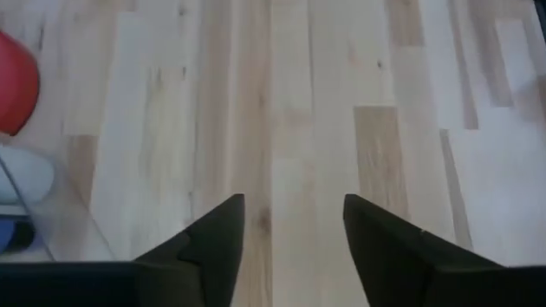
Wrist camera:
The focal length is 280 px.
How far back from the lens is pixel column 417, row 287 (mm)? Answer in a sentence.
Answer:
From where the picture was taken, pixel column 417, row 287 is about 62 millimeters away.
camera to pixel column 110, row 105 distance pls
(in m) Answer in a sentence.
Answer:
The depth of pixel column 110, row 105 is 0.294 meters.
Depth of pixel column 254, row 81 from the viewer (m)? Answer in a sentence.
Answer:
Pixel column 254, row 81 lies at roughly 0.304 meters from the camera.
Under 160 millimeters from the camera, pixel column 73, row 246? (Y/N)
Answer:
N
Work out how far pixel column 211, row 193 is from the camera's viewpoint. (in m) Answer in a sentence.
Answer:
The distance from the camera to pixel column 211, row 193 is 0.273 meters.
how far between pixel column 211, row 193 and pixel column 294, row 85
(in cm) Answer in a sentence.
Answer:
Measured point to point, pixel column 211, row 193 and pixel column 294, row 85 are 14.3 centimeters apart.
